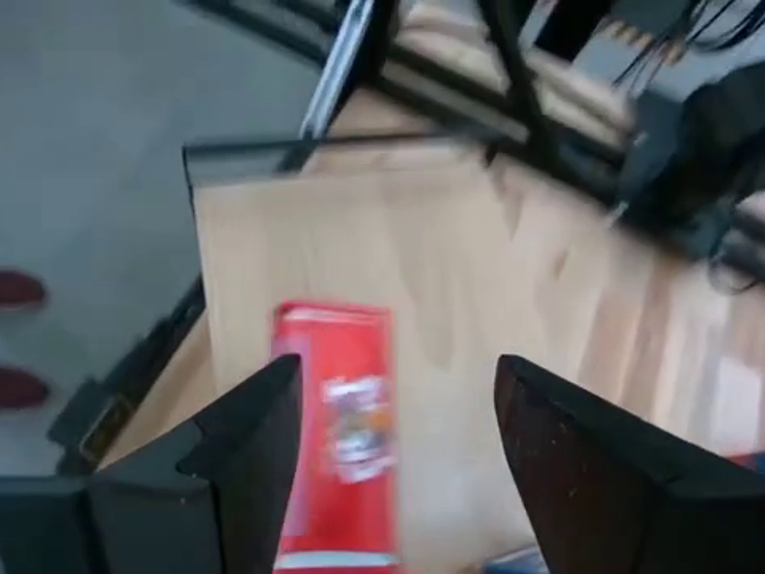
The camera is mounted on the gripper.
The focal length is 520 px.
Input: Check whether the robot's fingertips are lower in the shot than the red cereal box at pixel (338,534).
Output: No.
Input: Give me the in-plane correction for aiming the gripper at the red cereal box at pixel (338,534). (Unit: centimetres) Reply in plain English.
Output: 1.5 cm to the left and 5.7 cm down to line up with the red cereal box at pixel (338,534).
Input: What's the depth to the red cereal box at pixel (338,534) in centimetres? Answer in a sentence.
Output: It's about 14.2 cm away.
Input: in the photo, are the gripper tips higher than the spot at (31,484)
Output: Yes.
